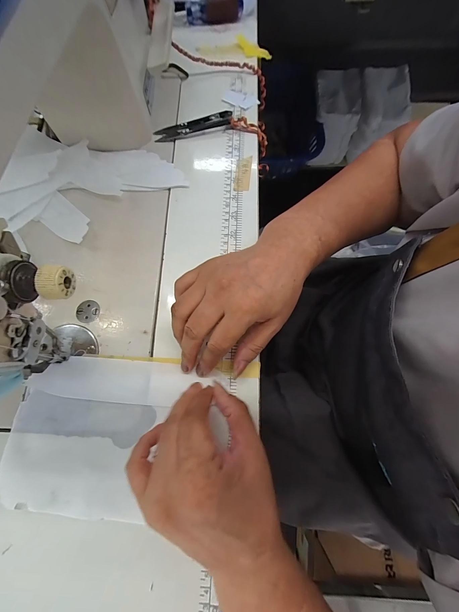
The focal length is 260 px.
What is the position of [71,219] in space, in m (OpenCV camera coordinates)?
(-0.182, -0.100, 0.295)

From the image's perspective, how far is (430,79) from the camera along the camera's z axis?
81.6 cm

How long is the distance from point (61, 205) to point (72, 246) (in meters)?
0.060

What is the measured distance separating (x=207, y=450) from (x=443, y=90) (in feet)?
4.268

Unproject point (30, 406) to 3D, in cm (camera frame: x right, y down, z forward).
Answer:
(-18.8, 9.5, 24.1)

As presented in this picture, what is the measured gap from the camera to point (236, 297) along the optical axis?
0.665 ft

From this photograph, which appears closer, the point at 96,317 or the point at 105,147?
the point at 96,317

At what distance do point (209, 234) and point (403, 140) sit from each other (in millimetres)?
235

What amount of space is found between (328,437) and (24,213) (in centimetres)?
43.9

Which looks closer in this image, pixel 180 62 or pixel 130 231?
pixel 130 231

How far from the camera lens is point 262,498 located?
0.551ft

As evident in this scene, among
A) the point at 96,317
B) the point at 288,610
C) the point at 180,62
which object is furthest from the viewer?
the point at 180,62

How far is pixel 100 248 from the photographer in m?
0.287

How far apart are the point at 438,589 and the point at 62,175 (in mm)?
492

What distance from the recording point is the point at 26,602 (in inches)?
7.92

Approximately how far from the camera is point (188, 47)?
415mm

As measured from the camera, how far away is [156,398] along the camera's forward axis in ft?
0.791

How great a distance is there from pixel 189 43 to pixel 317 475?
2.155 feet

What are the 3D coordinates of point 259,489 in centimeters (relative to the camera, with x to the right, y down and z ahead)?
(2.0, 12.2, 17.0)

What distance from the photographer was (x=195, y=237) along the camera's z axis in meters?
0.290

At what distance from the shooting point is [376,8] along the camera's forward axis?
0.460 meters

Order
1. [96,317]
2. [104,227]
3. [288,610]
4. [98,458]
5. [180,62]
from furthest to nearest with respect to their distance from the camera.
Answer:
[180,62] → [104,227] → [96,317] → [98,458] → [288,610]
